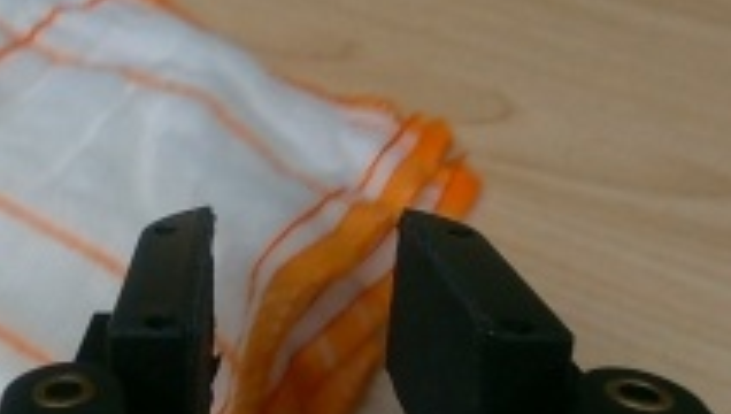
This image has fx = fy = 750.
### As seen in the photo, which lies farther from the camera: the orange hem located at (312, 346) or the spot at pixel (67, 84)?
A) the spot at pixel (67, 84)
B) the orange hem located at (312, 346)
A)

### quick q: the spot at pixel (294, 336) farther from cam than the spot at pixel (449, 363)?
A) No
B) Yes
B)

### Hey, which is nearer the camera, the spot at pixel (163, 212) or the spot at pixel (287, 77)?
A) the spot at pixel (163, 212)
B) the spot at pixel (287, 77)
A)

